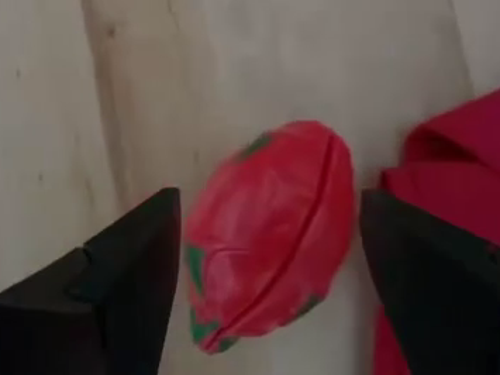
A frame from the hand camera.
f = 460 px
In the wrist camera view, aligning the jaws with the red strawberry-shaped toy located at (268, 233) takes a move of 0.0 centimetres to the left and 0.9 centimetres down.
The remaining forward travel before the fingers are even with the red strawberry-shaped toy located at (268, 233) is 0.6 centimetres.
